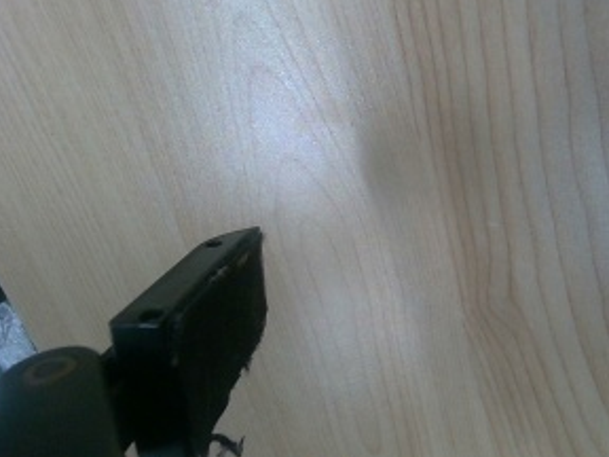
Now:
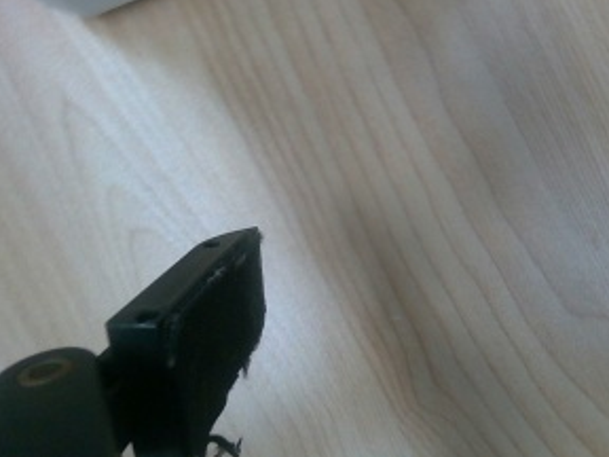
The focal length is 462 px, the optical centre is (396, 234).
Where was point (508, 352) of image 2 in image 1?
[591, 287]
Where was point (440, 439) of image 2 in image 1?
[497, 343]
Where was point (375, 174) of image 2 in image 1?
[520, 68]
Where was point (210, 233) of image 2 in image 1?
[330, 89]
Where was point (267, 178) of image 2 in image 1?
[403, 43]
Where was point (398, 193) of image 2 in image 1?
[538, 96]
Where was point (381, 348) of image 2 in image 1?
[469, 248]
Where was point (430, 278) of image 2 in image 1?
[540, 194]
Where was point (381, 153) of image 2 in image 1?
[534, 45]
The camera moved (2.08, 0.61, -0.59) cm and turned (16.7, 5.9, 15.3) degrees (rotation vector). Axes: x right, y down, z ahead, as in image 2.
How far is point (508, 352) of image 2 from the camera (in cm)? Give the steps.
In image 1: (591, 287)
Lens distortion: small
Corrected for the turn = (591, 287) rotated by (-16.7, -5.9, -15.3) degrees = (573, 375)
Disparity in x = 573 - 508 = 65 px
Pixels from centre = 573 - 396 = 177 px
Depth = (focal length × move right - pixels from centre × move ahead) / disparity = (462 × 2.08 - 177 × (-0.59)) / 65 = (960.96 - (-104.43)) / 65 = 1065.39 / 65 = 16.4 cm
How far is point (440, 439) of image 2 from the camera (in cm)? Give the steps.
In image 1: (497, 343)
Lens distortion: small
Corrected for the turn = (497, 343) rotated by (-16.7, -5.9, -15.3) degrees = (503, 466)
Disparity in x = 503 - 440 = 63 px
Pixels from centre = 503 - 396 = 107 px
Depth = (focal length × move right - pixels from centre × move ahead) / disparity = (462 × 2.08 - 107 × (-0.59)) / 63 = (960.96 - (-63.13)) / 63 = 1024.09 / 63 = 16.3 cm
